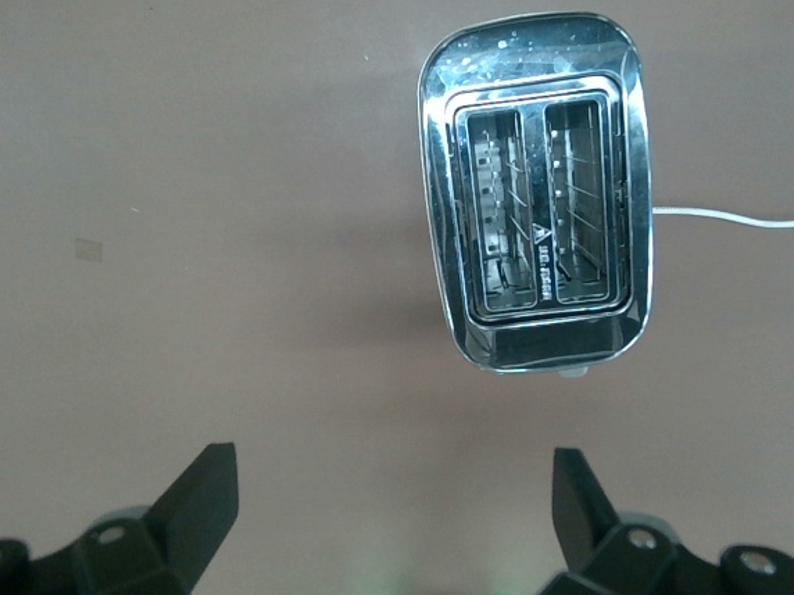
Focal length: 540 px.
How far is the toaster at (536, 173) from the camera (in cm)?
37.7
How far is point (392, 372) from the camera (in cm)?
60.6
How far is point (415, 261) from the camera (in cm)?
57.4
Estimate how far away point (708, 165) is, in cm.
54.1
